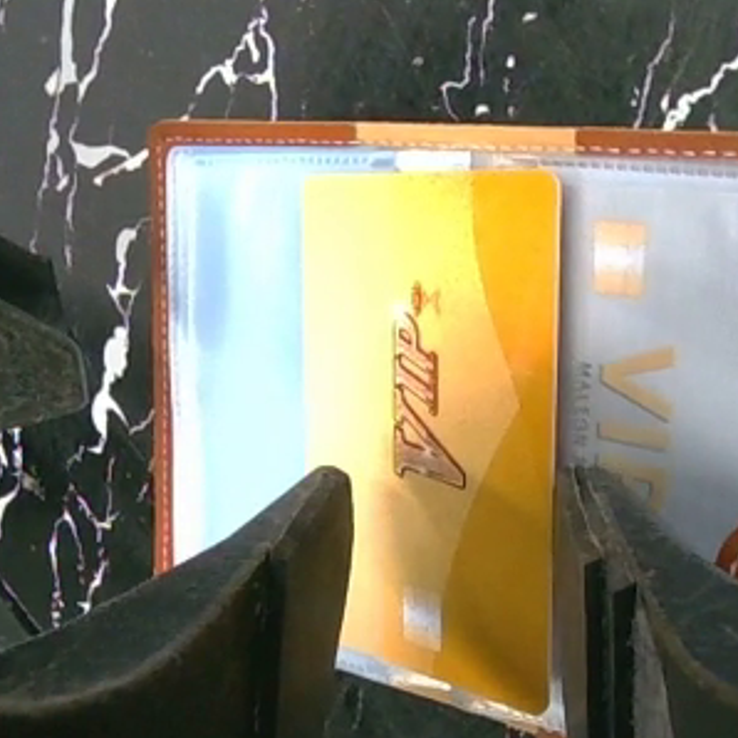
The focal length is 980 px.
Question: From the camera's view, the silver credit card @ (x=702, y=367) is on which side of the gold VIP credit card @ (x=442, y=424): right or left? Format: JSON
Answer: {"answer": "right"}

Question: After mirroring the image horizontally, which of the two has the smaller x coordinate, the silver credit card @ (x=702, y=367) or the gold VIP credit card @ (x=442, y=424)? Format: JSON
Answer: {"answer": "the silver credit card"}

